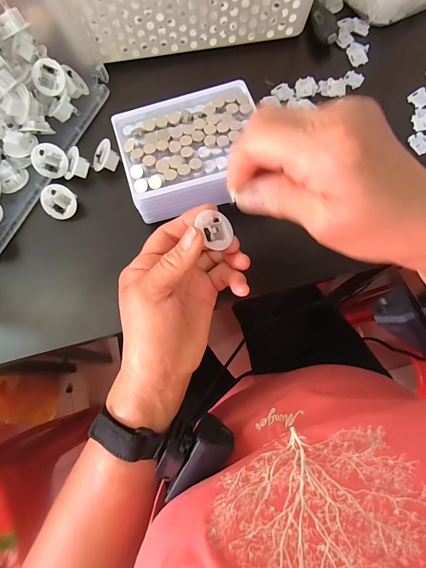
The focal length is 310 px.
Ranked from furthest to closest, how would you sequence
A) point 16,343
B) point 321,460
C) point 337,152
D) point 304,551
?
point 16,343
point 321,460
point 304,551
point 337,152

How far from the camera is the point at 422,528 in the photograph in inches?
6.37

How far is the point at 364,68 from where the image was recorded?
0.363 m

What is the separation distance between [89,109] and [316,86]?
258mm

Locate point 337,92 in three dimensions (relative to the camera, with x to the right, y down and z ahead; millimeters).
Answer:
(140, -216, 352)

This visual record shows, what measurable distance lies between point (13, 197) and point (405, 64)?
0.463 m

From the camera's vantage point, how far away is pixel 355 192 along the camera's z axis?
14.5 centimetres

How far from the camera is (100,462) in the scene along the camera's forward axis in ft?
0.786

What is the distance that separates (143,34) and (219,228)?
0.254 m

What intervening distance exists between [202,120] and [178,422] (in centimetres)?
26.2

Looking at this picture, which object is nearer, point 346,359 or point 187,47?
point 187,47

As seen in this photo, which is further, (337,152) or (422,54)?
(422,54)

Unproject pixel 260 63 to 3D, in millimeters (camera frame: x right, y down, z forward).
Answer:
(63, -291, 413)

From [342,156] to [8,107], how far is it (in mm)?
322

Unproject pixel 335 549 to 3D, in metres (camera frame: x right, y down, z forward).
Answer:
(0.065, 0.141, 0.167)

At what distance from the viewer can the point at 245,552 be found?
173mm

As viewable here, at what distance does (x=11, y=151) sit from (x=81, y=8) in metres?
0.155

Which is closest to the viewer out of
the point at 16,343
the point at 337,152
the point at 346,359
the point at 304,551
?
the point at 337,152

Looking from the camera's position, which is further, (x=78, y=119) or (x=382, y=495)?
(x=78, y=119)

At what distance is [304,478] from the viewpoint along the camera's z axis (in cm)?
19.9

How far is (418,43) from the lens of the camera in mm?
375

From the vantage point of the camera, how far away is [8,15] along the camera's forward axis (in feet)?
0.960

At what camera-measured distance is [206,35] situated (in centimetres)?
35.3
